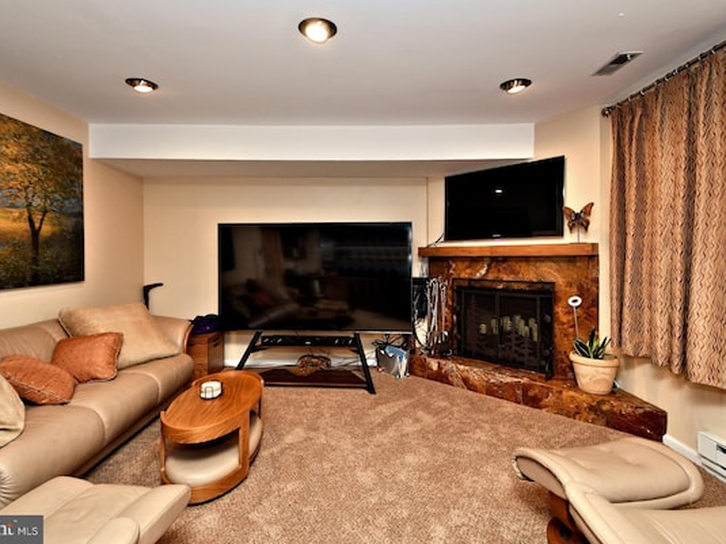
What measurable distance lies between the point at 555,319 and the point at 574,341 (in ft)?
0.78

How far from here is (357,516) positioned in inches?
63.6

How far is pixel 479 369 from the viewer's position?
117 inches

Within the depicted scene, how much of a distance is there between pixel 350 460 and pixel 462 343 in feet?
5.78

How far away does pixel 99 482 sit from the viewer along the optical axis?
1982mm

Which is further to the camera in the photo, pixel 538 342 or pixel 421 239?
pixel 421 239

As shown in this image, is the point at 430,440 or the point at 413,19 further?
the point at 430,440

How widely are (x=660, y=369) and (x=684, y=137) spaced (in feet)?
4.79

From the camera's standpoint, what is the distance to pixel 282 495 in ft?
5.83

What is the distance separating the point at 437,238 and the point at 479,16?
219cm

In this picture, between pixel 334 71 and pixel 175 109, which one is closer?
pixel 334 71

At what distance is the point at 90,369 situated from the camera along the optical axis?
2331 mm

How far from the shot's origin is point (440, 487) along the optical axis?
1.78m

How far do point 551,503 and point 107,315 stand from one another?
10.3 feet

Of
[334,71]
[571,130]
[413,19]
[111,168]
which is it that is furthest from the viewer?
[111,168]

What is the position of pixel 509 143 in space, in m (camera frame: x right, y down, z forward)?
(1.30, -1.13, 2.90)

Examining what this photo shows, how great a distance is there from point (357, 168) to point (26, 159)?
241 cm

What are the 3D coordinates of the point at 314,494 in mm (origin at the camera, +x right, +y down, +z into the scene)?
(-238, 1138, 1779)

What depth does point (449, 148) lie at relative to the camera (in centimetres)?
296

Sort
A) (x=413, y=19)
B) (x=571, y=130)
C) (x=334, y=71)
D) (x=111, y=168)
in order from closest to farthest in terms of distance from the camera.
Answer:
1. (x=413, y=19)
2. (x=334, y=71)
3. (x=571, y=130)
4. (x=111, y=168)

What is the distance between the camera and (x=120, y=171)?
139 inches

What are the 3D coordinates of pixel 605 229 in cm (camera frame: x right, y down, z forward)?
(188, -32, 249)

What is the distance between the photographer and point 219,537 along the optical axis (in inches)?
60.2
